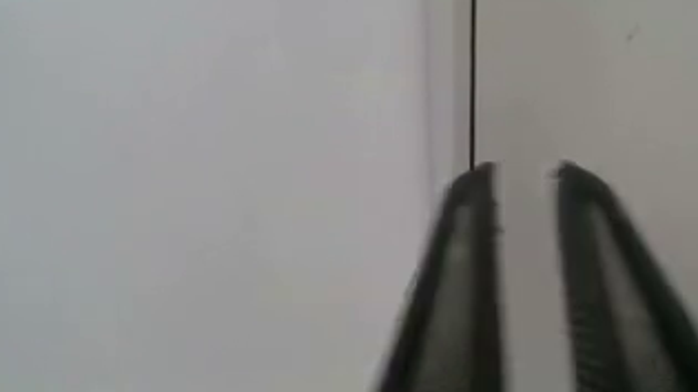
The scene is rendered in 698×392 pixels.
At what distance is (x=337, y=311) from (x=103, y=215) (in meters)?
0.30

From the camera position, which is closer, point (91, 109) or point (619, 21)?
point (619, 21)

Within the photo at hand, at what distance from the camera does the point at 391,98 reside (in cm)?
79.0

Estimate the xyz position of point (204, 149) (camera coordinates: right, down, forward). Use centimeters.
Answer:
(-15.4, -5.1, 83.3)

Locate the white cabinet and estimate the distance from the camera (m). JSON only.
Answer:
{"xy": [648, 162], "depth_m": 0.463}

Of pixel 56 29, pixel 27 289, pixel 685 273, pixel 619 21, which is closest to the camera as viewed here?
pixel 619 21

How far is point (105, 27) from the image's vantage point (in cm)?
76.5

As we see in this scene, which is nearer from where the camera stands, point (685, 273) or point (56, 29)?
point (685, 273)

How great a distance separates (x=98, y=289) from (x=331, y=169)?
1.103 feet

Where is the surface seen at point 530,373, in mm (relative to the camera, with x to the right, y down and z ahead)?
(152, 148, 586)

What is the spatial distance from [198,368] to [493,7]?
76.2 centimetres

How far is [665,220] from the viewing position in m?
0.49

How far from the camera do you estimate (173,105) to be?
80.6 centimetres

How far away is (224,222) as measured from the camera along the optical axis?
88.6 centimetres

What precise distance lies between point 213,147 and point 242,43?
0.13 meters

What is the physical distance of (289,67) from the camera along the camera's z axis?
2.548ft

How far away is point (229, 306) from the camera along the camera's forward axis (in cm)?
96.0

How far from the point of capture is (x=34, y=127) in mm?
824
